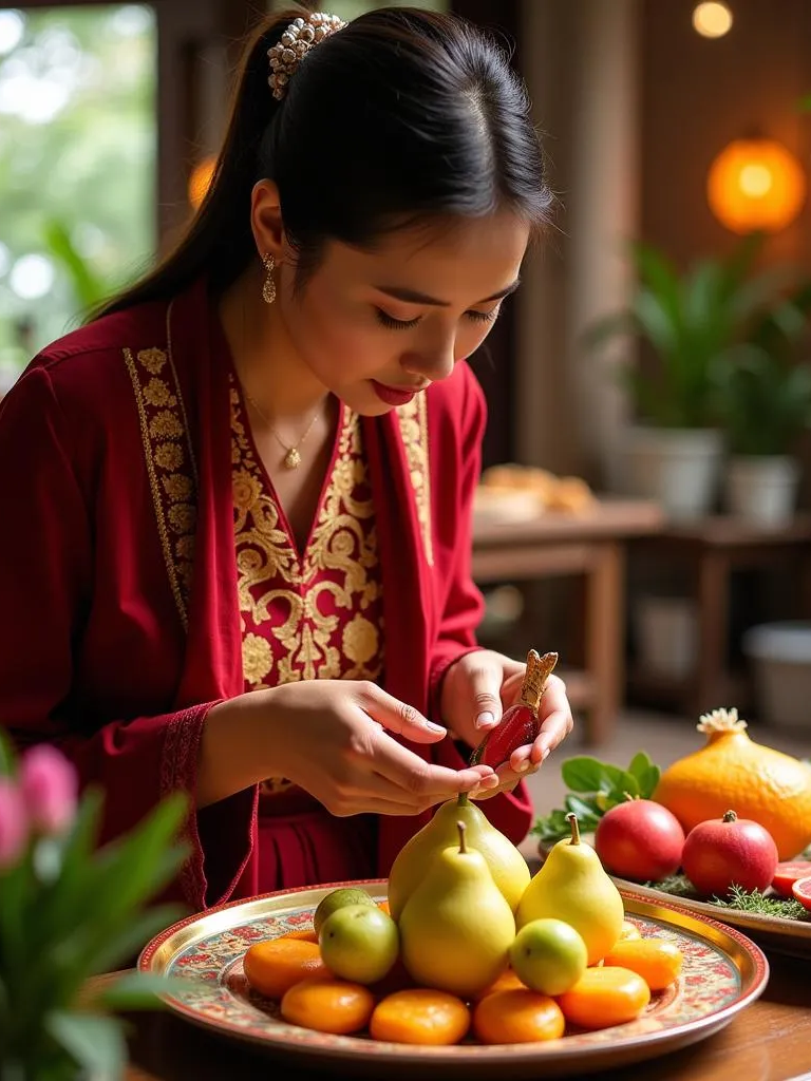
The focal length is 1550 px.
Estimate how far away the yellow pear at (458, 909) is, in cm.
95.1
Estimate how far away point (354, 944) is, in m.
0.95
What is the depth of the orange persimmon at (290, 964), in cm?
97.4
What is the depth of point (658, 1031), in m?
0.96
